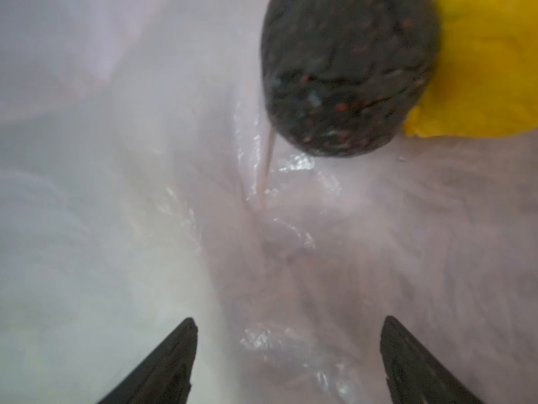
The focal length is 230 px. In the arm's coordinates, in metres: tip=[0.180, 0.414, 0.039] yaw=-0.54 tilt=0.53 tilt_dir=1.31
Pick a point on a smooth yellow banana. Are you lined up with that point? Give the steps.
Smooth yellow banana: pixel (513, 63)
Where the gripper would land: (293, 308)
Error right in the image ~ 0.067 m
Error up in the image ~ 0.083 m
Image right, in the arm's axes = (cos(yaw), sin(yaw)) = (cos(-0.54), sin(-0.54)) = (0.858, -0.514)
Image up, in the arm's axes = (-sin(yaw), cos(yaw)) = (0.514, 0.858)
Move = error right * image right + error up * image up = 0.067 * (0.858, -0.514) + 0.083 * (0.514, 0.858) = (0.100, 0.037) m
New position = tip + move = (0.180, 0.414) + (0.100, 0.037) = (0.280, 0.451) m
Distance to move = sqrt(0.100**2 + 0.037**2) = 0.107 m
Lined up (within 0.02 m)? 0.107 >= 0.02, so no
